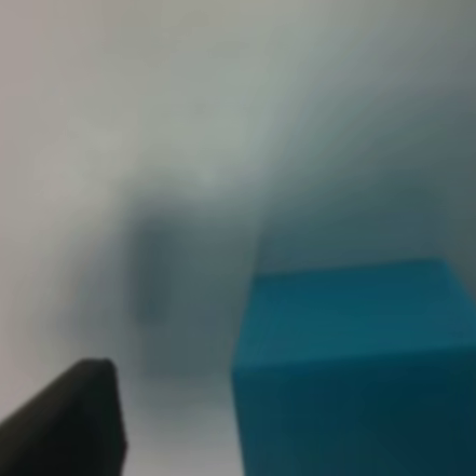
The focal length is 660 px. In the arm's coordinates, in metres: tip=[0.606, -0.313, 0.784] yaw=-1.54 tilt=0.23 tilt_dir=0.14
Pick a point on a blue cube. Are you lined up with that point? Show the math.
Blue cube: at (365, 368)
Spot straight below the gripper: (324, 381)
Error right in the picture ≈ 0.005 m
Error up in the picture ≈ 0.011 m
Picture right, in the arm's axes = (cos(yaw), sin(yaw)) = (cos(-1.54), sin(-1.54)) = (0.031, -1.000)
Picture up, in the arm's axes = (-sin(yaw), cos(yaw)) = (1.000, 0.031)
Move = error right × picture right + error up × picture up = 0.005 × (0.031, -1.000) + 0.011 × (1.000, 0.031) = (0.011, -0.005) m
Target = tip + move = (0.606, -0.313) + (0.011, -0.005) = (0.617, -0.318) m
Distance to move = √(0.011² + (-0.005)²) = 0.012 m
Lined up (within 0.02 m)? 0.012 < 0.02, so yes
